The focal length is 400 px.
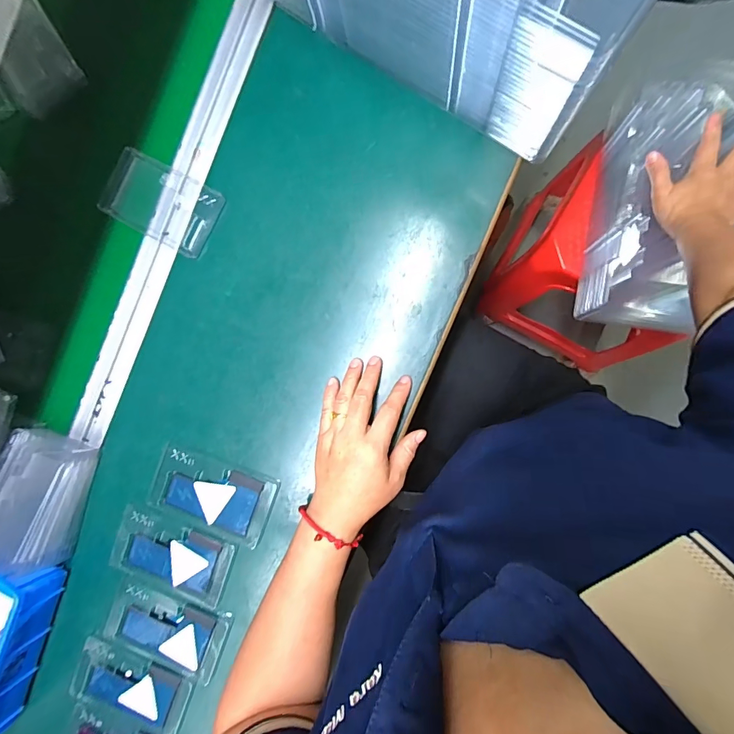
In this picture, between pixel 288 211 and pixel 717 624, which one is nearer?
pixel 717 624

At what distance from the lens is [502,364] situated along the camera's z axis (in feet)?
1.74

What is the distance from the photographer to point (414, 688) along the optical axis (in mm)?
193

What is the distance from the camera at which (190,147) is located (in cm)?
43.7

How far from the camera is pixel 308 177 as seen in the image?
411mm

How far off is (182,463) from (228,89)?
1.323 feet

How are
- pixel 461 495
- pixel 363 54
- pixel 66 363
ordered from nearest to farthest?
pixel 461 495 → pixel 363 54 → pixel 66 363

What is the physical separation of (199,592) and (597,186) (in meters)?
0.77

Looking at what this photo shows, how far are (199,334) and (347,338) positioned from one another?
15.5cm

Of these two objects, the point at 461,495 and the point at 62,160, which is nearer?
the point at 461,495

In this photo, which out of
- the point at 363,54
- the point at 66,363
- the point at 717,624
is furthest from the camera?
the point at 66,363

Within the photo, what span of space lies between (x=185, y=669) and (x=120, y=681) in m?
0.07

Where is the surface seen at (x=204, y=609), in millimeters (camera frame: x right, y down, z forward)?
(-171, 255, 422)

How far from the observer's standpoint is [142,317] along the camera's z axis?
0.44 m

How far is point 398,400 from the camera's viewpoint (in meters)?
0.38

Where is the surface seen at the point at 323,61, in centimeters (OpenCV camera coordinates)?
(-4.6, -32.0, 42.0)

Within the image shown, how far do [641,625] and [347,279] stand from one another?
0.35 metres

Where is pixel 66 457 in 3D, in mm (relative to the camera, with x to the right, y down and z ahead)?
(-307, 93, 410)

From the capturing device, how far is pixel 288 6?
1.367 ft

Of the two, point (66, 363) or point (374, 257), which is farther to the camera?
point (66, 363)

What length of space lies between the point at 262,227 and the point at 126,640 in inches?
18.30

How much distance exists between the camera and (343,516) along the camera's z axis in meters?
0.36

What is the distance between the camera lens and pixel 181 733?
428 mm
